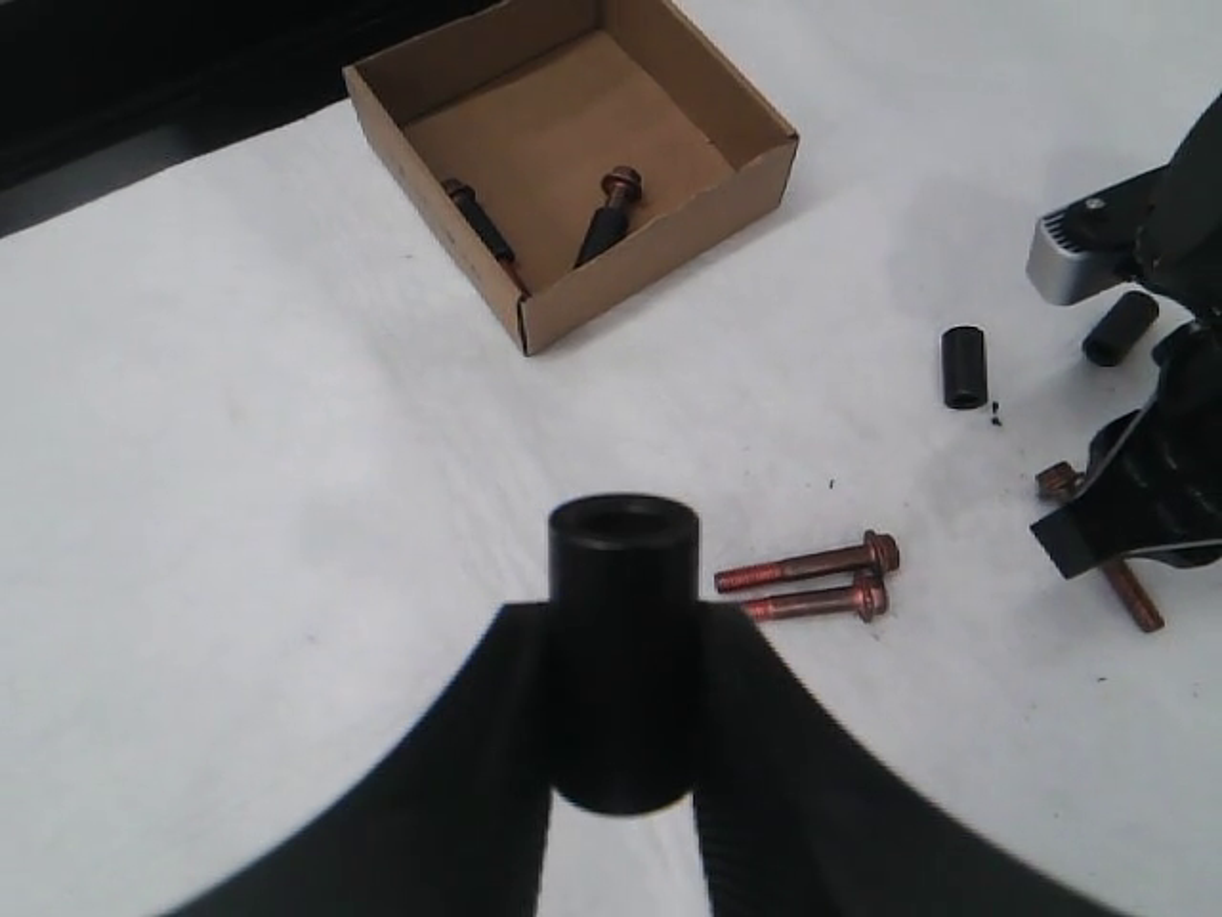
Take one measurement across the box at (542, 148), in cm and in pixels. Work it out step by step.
True size ≈ 15.0 cm
Edge pixels: (426, 220), (711, 46)
Size in pixels = sqrt((711 - 426)^2 + (220 - 46)^2) = 334 px
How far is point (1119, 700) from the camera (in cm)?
35.7
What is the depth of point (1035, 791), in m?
0.343
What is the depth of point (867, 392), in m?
0.408
